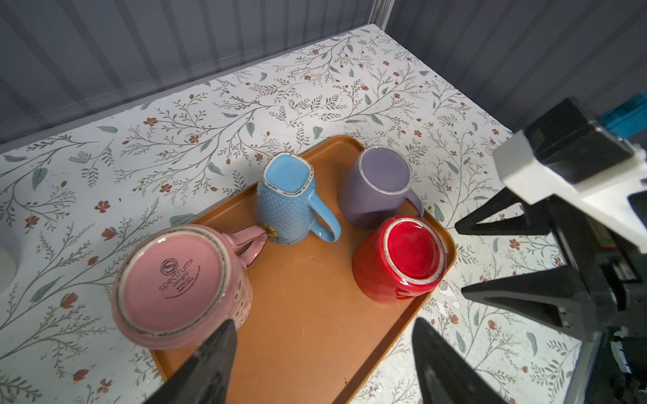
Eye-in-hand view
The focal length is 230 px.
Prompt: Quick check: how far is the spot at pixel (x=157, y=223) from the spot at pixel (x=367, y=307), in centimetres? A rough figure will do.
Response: 30 centimetres

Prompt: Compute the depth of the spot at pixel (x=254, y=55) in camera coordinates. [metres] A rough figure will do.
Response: 0.50 metres

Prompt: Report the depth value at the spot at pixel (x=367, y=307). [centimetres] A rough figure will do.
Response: 29 centimetres

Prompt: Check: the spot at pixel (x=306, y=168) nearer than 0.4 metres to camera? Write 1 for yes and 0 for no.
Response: 1

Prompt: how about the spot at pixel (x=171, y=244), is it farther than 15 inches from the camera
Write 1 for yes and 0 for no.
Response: 0

